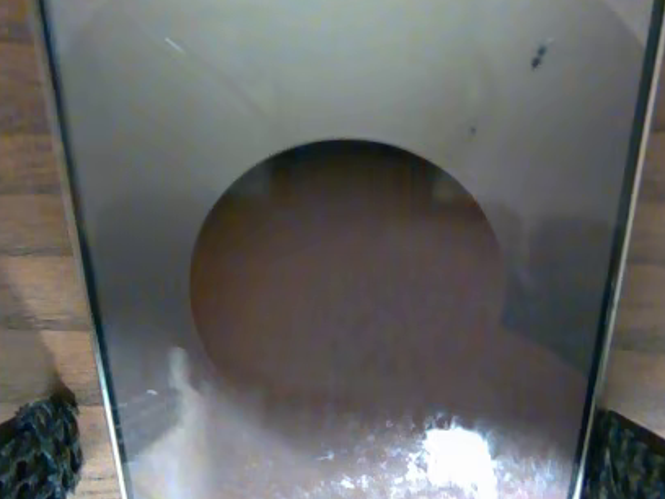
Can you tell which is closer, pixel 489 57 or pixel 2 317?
pixel 489 57

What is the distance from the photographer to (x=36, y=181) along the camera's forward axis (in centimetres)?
8.1

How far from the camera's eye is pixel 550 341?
84 mm

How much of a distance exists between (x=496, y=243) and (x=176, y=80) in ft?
0.162

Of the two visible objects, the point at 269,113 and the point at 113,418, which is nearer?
the point at 269,113

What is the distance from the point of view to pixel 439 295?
8.0 cm

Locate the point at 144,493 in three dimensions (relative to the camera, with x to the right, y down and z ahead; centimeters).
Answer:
(-3.3, 4.3, 9.3)

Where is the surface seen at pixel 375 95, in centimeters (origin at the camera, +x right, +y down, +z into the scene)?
(0.6, -2.0, 6.9)

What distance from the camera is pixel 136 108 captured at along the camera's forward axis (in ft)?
0.229

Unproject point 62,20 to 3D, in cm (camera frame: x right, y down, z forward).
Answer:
(-3.4, -2.9, 6.6)

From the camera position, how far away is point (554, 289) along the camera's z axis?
8.1 centimetres

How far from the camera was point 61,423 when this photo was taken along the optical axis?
9.4 centimetres

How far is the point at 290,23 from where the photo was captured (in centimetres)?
6.5

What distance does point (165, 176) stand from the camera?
7.3cm

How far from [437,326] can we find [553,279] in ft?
0.062

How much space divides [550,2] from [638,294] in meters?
0.049

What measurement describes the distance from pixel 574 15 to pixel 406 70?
0.073ft

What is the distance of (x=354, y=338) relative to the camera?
8.1cm

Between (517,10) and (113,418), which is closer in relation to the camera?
(517,10)

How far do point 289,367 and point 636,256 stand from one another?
58 mm

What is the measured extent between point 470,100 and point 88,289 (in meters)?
0.065
